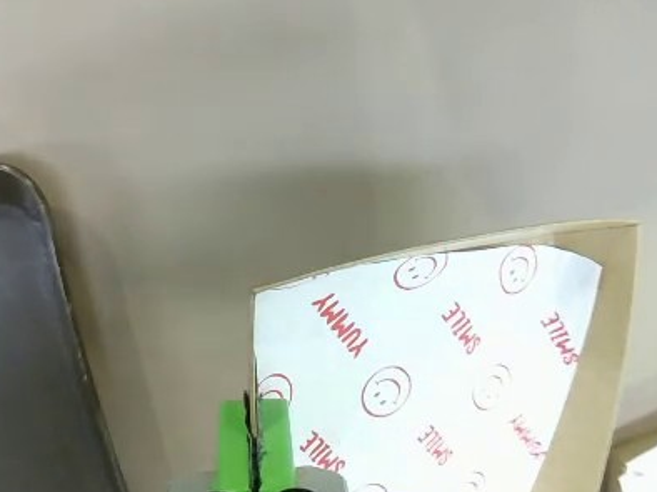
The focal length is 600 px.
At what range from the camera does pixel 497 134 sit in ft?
0.965

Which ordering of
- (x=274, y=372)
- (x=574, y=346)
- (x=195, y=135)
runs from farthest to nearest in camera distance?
1. (x=195, y=135)
2. (x=574, y=346)
3. (x=274, y=372)

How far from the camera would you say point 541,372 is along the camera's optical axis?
181mm

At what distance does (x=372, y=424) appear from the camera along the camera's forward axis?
0.166 metres

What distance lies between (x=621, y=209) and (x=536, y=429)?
17.3 cm

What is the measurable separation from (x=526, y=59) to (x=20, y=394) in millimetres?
318

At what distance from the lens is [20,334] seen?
28.3cm

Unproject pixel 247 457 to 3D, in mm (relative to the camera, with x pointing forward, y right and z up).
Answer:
(120, -16, -44)

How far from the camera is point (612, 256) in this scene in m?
0.179

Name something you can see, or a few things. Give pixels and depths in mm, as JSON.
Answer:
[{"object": "tilted paper box", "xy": [607, 324], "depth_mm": 181}]

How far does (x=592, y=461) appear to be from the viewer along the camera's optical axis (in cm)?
18.8

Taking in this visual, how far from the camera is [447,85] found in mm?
288

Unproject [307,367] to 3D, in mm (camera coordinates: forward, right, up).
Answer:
(156, -5, -32)

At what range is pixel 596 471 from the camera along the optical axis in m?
0.188

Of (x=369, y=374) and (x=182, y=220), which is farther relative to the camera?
(x=182, y=220)

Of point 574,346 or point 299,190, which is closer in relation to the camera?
point 574,346

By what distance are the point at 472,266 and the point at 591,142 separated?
0.588ft

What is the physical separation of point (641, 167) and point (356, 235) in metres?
0.167
